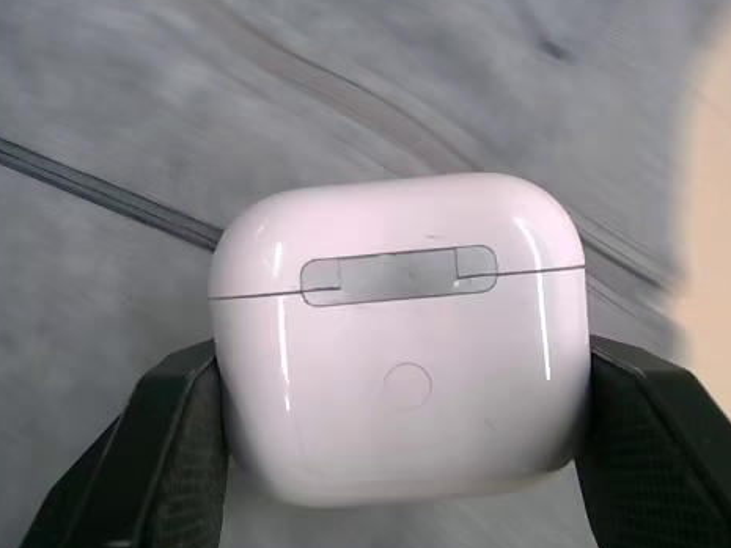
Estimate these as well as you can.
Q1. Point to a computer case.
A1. I don't see the computer case anywhere in the frame.

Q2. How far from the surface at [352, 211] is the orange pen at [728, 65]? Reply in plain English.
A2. I'd need a view that shows the orange pen, and this one doesn't.

